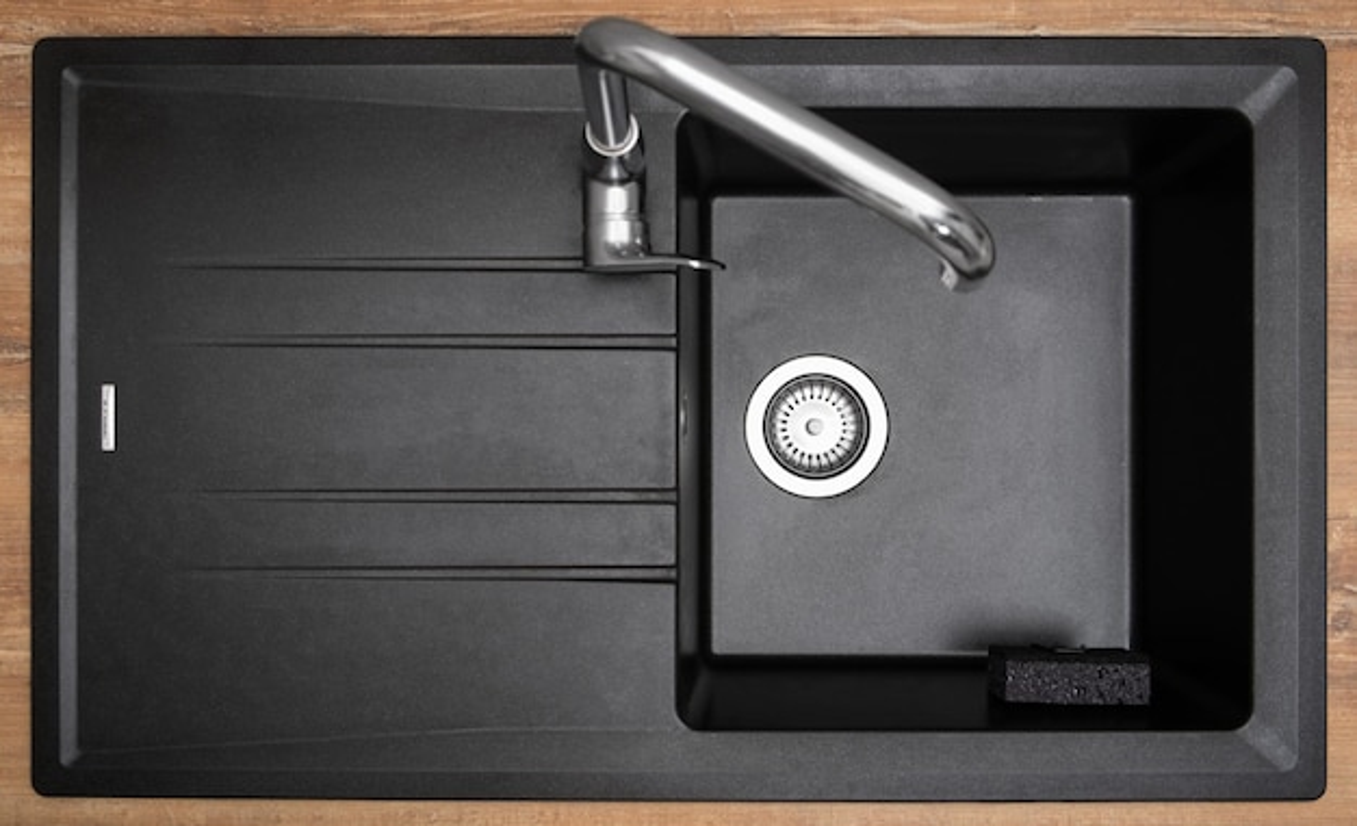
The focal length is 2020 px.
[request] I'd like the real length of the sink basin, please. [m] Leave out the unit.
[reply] 0.89
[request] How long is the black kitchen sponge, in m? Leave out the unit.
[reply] 0.11
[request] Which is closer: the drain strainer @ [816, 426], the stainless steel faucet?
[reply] stainless steel faucet
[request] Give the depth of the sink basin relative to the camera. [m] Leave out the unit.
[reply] 1.39
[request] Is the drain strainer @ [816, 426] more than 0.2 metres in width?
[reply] Nope.
